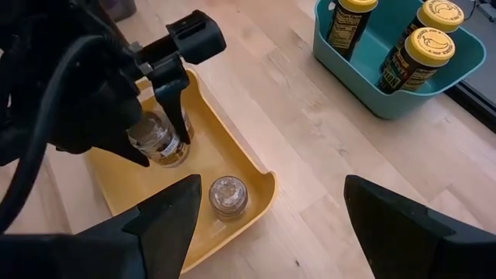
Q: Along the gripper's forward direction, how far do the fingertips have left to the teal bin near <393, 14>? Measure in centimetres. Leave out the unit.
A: 34.0
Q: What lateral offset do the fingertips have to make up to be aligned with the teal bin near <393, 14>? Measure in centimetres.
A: 21.4 to the right
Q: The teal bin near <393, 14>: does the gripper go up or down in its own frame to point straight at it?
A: up
